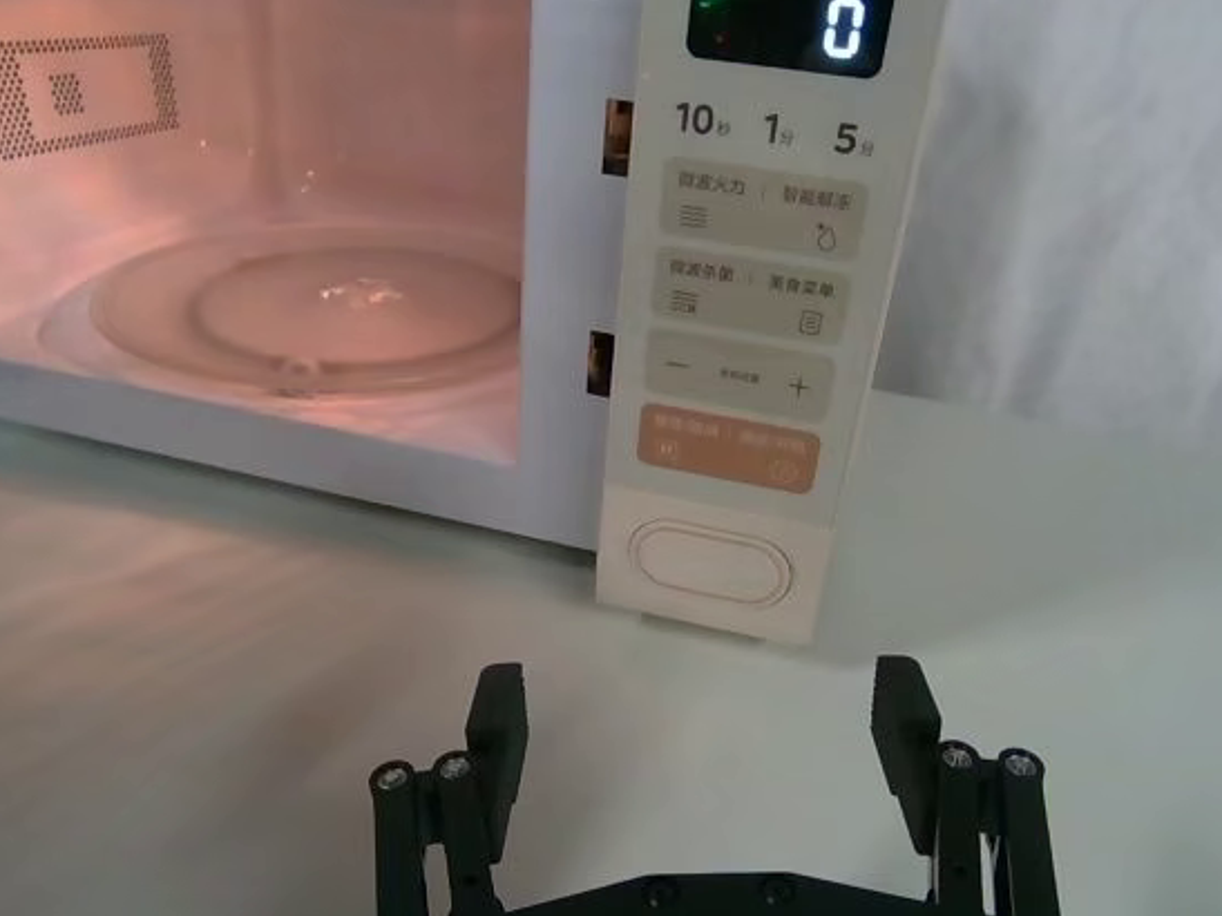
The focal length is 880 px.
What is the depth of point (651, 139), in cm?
25.3
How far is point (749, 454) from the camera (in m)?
0.288
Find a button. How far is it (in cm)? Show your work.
Location: (691, 557)
Edges: (632, 545), (789, 579)
Span in pixels = √((789 − 632)² + (579 − 545)²) = 161 px
True span ≈ 5.6 cm
Depth = focal length × true span ÷ span in pixels = 880 × 5.6 ÷ 161 = 30.6 cm
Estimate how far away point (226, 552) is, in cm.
35.1
